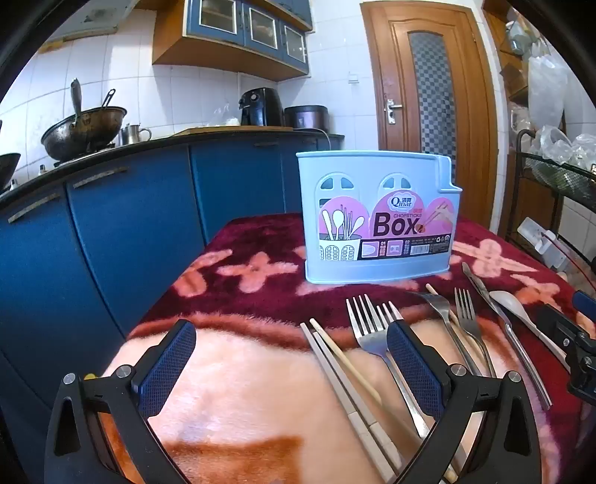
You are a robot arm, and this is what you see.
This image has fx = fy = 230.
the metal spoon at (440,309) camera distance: 15.8cm
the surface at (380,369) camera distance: 13.3cm
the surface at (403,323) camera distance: 9.9cm
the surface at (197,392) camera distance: 12.2cm
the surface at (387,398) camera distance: 11.2cm
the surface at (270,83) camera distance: 143.6cm
